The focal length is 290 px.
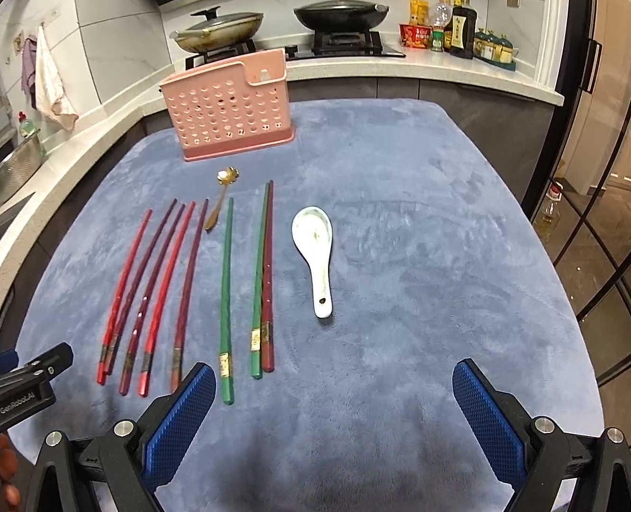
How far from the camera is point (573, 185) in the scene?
159.3 centimetres

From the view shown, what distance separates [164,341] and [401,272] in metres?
0.221

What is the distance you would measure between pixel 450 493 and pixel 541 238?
148.2 cm

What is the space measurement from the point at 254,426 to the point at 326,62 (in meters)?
0.798

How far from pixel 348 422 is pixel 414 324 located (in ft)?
0.300

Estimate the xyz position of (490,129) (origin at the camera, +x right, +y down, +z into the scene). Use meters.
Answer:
(0.550, -0.426, 0.760)

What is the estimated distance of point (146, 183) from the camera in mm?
422

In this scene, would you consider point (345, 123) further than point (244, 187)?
Yes

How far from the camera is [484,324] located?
206 millimetres

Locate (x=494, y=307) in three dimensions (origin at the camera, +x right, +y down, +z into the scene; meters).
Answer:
(0.153, 0.041, 0.215)

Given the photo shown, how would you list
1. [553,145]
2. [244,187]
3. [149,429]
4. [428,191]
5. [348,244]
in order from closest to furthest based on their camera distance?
1. [149,429]
2. [348,244]
3. [428,191]
4. [244,187]
5. [553,145]

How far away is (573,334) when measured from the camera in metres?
0.183

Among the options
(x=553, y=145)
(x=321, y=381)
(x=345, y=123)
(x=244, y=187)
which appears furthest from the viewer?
(x=553, y=145)

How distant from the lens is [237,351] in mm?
217

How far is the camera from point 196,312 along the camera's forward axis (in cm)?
24.6

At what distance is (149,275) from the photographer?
28.3cm

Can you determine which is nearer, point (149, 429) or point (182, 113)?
point (149, 429)

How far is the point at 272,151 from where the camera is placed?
422mm

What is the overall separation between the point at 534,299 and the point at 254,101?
0.423m

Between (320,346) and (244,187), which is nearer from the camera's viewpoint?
(320,346)

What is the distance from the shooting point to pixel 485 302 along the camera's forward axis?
219mm

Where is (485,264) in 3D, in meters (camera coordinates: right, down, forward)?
(0.161, 0.005, 0.247)

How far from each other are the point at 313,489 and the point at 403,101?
2.128 feet
